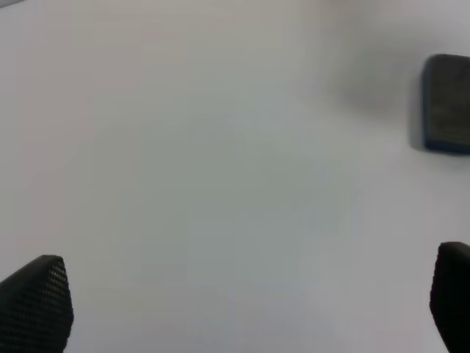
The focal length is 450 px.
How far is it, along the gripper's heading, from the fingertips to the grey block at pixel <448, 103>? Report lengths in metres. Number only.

0.329

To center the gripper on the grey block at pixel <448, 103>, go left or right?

right

